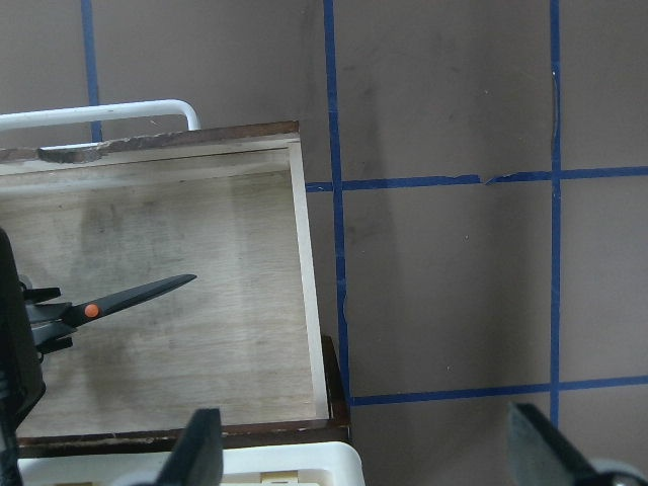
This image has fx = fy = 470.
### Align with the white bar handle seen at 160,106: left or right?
left

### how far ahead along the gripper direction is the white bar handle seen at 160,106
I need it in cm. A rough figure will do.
20 centimetres

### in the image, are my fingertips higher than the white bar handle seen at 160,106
no

